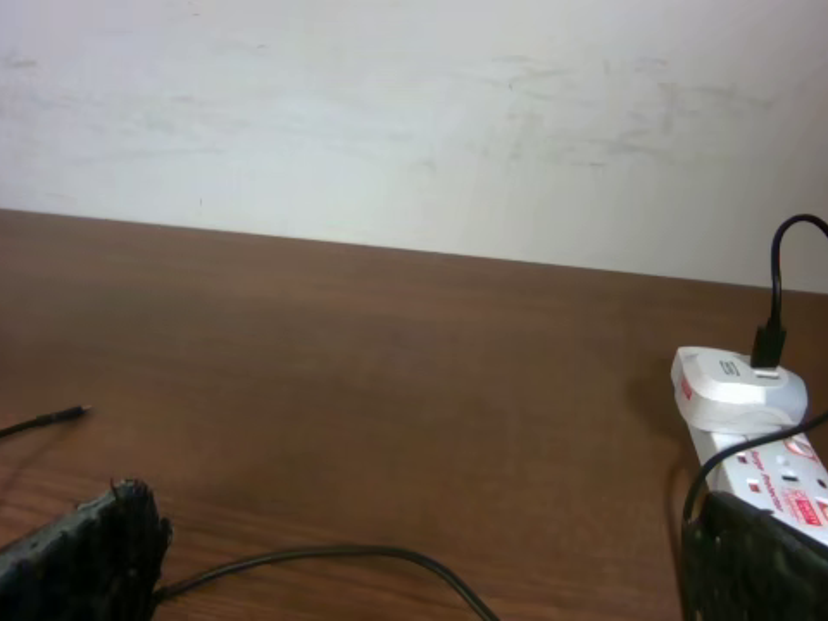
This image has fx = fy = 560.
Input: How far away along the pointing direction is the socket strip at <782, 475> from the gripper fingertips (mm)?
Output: 174 millimeters
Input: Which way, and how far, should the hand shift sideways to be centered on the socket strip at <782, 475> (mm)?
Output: 195 millimeters right
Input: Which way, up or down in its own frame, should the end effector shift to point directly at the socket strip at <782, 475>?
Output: down
